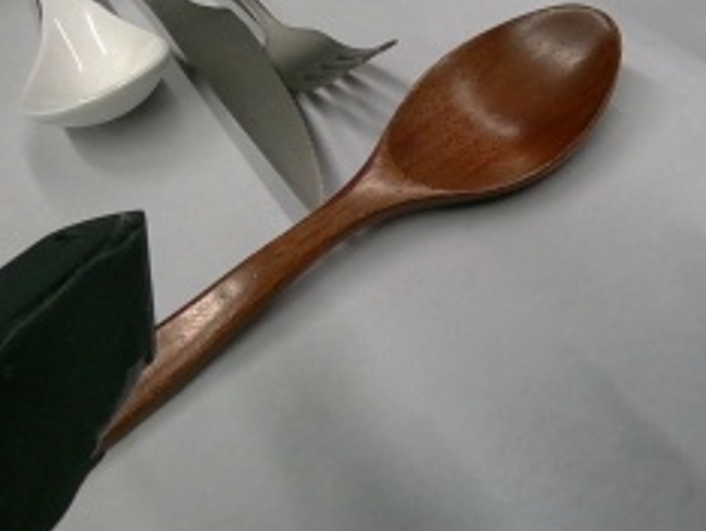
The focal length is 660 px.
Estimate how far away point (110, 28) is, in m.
0.196
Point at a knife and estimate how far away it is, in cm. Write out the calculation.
Position in the image: (218, 43)
Edges: (210, 82), (256, 43)
Apparent size = √((256 - 210)² + (82 - 43)²) = 60 px
Actual size ≈ 1.8 cm
Distance from the camera = focal length · actual size / apparent size = 660 · 1.8 / 60 = 19.8 cm
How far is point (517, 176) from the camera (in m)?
0.150
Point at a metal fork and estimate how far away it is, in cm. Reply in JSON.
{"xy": [312, 55], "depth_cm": 19.3}
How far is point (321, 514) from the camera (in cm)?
11.6
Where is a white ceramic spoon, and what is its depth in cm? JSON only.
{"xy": [104, 58], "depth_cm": 18.7}
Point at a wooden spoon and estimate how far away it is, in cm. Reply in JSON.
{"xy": [493, 119], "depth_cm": 15.6}
